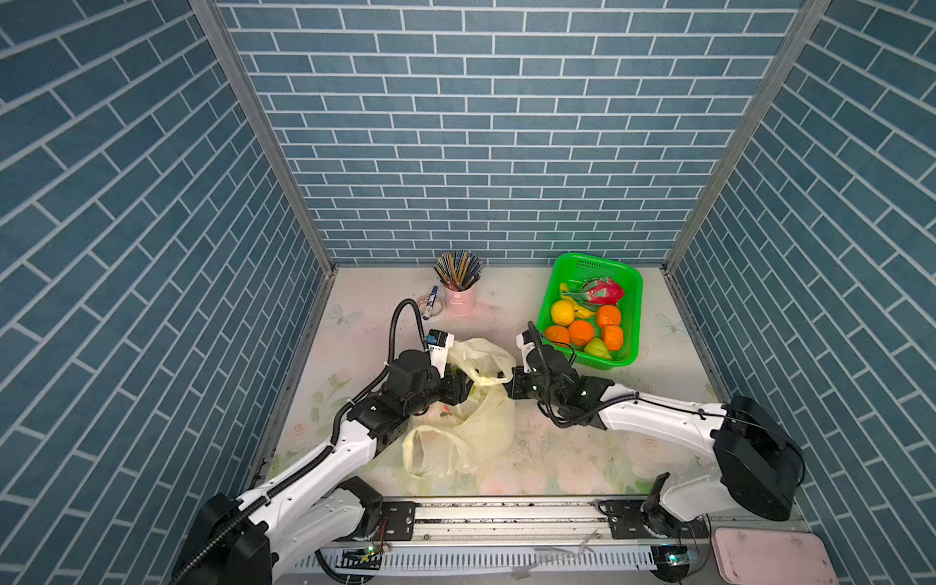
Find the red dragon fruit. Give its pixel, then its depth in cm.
(599, 291), 106.5 cm
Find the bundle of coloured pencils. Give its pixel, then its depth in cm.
(459, 271), 105.6 cm
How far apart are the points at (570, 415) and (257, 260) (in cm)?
82.1
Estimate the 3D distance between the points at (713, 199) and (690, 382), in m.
0.532
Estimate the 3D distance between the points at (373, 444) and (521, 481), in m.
0.406
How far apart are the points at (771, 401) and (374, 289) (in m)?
1.121
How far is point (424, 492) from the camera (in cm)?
79.2
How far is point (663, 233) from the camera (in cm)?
117.3
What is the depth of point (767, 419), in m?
0.468
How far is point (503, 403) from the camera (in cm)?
78.1
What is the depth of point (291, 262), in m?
1.050
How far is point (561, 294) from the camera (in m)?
1.110
